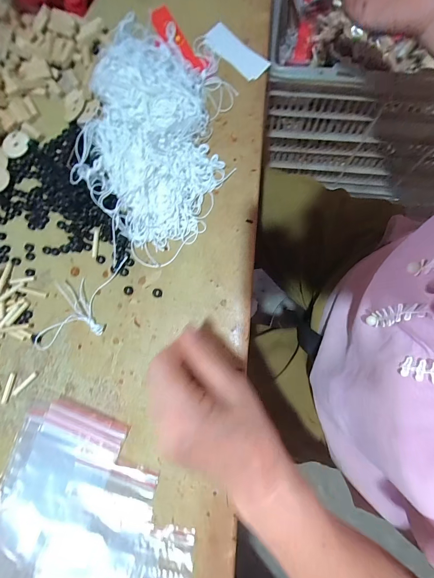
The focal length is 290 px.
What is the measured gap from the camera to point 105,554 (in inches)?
10.54

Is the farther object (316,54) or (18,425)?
(316,54)

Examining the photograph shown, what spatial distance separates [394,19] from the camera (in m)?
0.311

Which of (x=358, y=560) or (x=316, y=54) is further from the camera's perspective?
(x=316, y=54)

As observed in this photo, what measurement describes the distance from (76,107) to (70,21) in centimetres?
9.8

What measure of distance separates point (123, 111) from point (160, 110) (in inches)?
1.58

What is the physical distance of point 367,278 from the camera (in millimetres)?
372

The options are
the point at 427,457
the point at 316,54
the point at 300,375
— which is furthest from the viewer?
the point at 316,54

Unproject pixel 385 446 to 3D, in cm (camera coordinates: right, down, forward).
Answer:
(13.4, 12.5, 23.0)

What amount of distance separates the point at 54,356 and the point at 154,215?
18.5cm

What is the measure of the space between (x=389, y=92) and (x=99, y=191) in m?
0.452

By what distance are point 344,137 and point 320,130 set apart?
0.049 m

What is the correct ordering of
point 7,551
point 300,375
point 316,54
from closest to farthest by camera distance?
point 7,551, point 300,375, point 316,54

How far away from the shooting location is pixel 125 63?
297mm

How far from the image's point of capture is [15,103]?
35.6 centimetres

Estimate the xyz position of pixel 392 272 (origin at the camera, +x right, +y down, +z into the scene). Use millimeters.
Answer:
(172, -16, 283)

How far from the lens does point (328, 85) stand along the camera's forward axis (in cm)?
43.3

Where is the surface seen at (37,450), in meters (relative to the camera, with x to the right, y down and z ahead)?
(-0.178, 0.161, 0.288)

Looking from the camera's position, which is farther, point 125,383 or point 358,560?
point 125,383

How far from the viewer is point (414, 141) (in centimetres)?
53.9

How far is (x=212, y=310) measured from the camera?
0.303 metres

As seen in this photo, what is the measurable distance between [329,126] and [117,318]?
0.507 metres

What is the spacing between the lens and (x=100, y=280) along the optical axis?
32.0 cm
